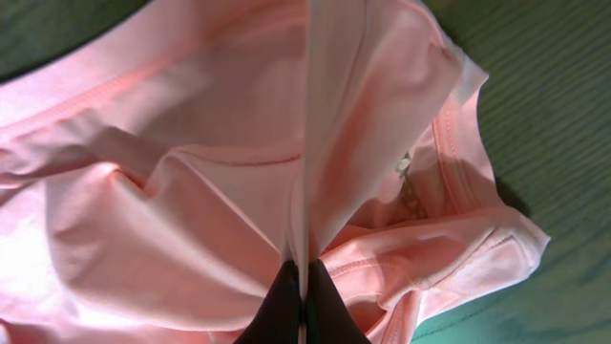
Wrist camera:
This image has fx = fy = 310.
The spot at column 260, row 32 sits thirteen centimetres from the camera.
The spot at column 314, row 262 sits nine centimetres from the camera.
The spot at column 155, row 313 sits sixteen centimetres from the camera.
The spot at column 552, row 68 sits fourteen centimetres from the camera.
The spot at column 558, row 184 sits sixteen centimetres from the camera.
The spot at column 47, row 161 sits fourteen centimetres from the camera.
